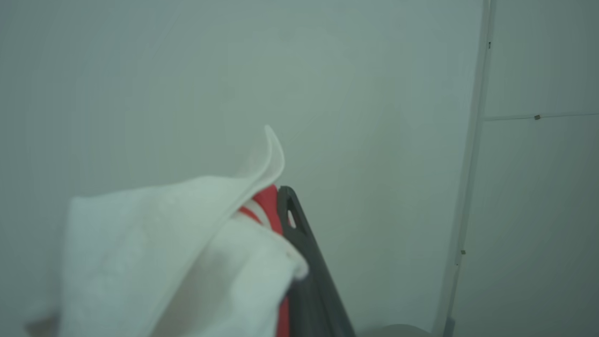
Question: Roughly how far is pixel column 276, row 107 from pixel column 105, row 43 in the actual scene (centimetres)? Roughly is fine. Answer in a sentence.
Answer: Pixel column 276, row 107 and pixel column 105, row 43 sit about 27 cm from each other.

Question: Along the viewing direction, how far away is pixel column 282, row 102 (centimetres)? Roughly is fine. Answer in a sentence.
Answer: In this image, the depth of pixel column 282, row 102 is roughly 50 cm.

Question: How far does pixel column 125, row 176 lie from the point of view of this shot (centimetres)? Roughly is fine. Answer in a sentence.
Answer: The z-distance from the camera to pixel column 125, row 176 is 38 cm.

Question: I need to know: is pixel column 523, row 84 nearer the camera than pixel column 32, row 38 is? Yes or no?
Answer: no

